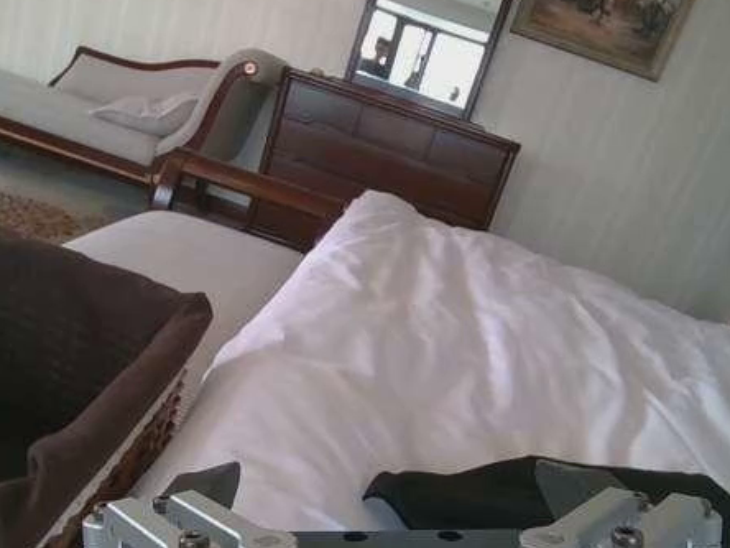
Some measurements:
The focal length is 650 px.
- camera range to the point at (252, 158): 3316 mm
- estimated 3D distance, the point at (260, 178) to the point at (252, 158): 1718 mm
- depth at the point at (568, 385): 743 mm
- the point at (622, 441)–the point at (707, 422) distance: 209 mm
